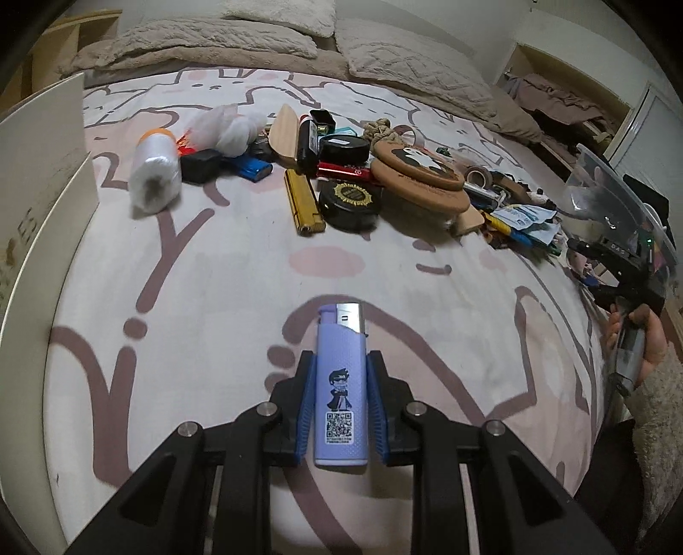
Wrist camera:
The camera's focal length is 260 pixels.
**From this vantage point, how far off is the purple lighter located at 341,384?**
About 10.6 centimeters.

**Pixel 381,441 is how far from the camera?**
About 7.0 centimeters.

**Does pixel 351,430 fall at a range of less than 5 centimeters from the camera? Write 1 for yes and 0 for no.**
0

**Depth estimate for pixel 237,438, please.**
About 6.2 centimeters.

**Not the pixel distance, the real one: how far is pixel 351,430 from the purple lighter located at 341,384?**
About 2.0 centimeters.

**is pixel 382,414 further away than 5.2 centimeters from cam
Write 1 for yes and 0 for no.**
1

